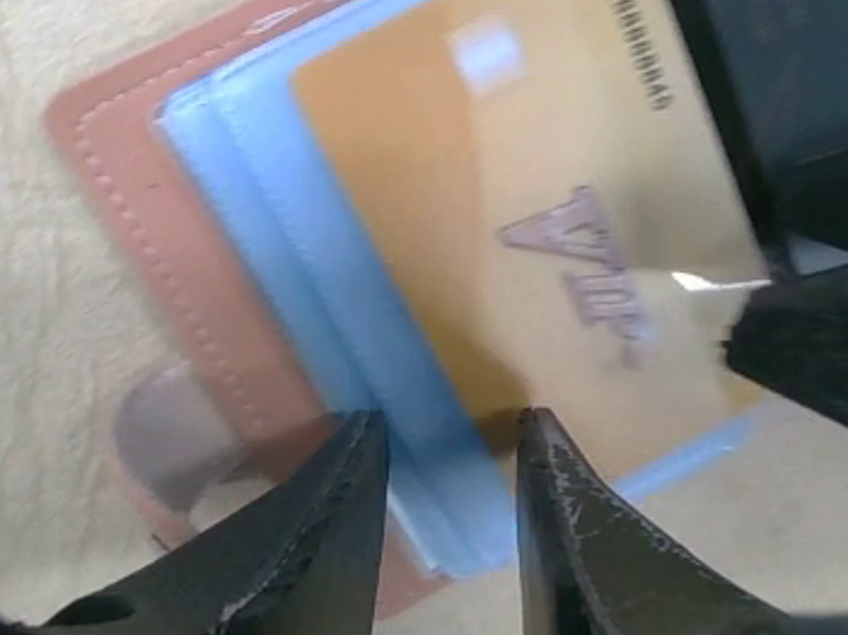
Operator: Which horizontal direction must the card holder at pixel (177, 165) itself travel to be centred in the picture?
Robot: right
Operator: Horizontal direction for moving the card holder at pixel (177, 165) to the gold card at pixel (542, 194)? (left/right)
Robot: right
Operator: Moving the gripper 5.2cm ahead, are its fingertips carried past the gold card at pixel (542, 194)? Return a boolean.
Robot: true
Operator: Does forward motion of 4cm put the gripper's fingertips on the near side of the point level with the card holder at pixel (177, 165)? Return a boolean.
Robot: false
